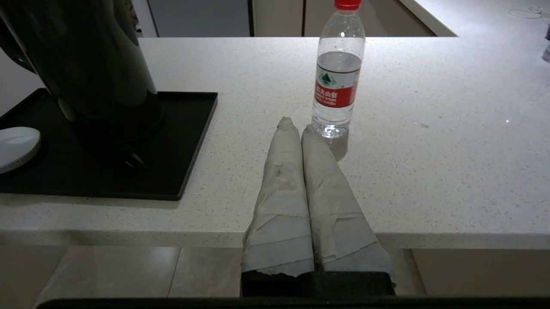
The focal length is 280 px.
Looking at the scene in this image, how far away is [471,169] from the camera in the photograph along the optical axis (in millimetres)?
400

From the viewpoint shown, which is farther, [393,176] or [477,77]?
[477,77]

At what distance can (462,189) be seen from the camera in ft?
1.230

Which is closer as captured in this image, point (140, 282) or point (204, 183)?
point (204, 183)

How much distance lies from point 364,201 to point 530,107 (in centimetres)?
40.9

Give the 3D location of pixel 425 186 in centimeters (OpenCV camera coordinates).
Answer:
(20.5, 4.1, 37.9)

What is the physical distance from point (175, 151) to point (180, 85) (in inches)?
8.15

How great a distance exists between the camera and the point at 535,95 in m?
0.531

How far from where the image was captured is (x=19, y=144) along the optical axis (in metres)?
0.419

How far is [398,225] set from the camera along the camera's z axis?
33.9cm

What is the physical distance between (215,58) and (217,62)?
2.2 centimetres

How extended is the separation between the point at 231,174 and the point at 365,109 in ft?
0.897

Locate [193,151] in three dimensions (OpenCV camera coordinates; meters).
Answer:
(-0.124, -0.007, 0.412)

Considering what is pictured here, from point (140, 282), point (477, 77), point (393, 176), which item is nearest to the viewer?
point (393, 176)

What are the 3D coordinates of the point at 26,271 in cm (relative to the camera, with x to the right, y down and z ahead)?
(-94.4, 43.6, 103.2)

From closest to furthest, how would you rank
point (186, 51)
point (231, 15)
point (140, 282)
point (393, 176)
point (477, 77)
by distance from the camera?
point (393, 176) → point (477, 77) → point (186, 51) → point (140, 282) → point (231, 15)

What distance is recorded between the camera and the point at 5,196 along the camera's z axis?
370mm

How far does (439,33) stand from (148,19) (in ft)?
5.260

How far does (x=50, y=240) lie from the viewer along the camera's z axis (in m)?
0.347

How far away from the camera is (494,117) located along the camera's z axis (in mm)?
483

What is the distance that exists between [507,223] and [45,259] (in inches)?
58.41

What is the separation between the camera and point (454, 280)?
918mm

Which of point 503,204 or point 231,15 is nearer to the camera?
point 503,204
